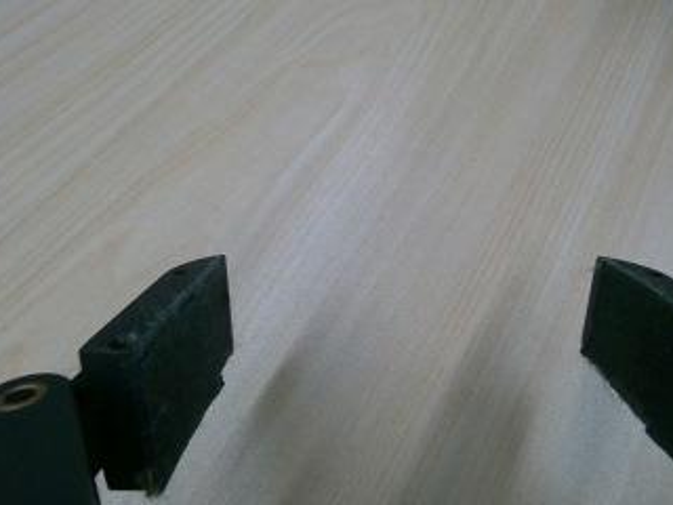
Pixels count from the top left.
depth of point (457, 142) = 15 centimeters
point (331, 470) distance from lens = 11 centimeters
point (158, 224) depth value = 14 centimeters
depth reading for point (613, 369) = 9 centimeters
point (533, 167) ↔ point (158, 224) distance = 12 centimeters
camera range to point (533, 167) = 15 centimeters
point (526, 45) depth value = 18 centimeters
